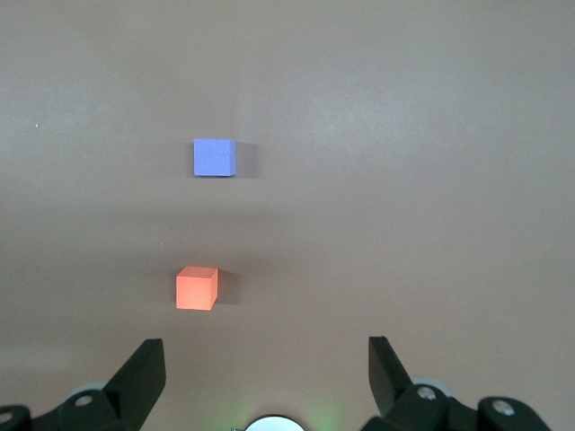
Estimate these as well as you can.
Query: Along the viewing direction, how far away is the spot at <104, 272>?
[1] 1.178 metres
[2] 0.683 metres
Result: 2
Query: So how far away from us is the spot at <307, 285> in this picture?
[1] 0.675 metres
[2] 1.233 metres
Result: 1
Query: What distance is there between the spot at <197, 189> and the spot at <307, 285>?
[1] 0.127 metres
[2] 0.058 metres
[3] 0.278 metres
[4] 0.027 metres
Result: 3
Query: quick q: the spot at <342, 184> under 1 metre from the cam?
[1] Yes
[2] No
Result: 1
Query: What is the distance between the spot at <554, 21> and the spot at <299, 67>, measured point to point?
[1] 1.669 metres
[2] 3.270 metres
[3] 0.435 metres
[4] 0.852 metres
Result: 3
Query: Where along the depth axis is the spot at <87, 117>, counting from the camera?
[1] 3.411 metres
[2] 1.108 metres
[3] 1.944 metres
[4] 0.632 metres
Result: 4
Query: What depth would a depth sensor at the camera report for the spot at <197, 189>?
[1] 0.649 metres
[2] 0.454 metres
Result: 1
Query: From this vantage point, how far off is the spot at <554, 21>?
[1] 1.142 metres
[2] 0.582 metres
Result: 2
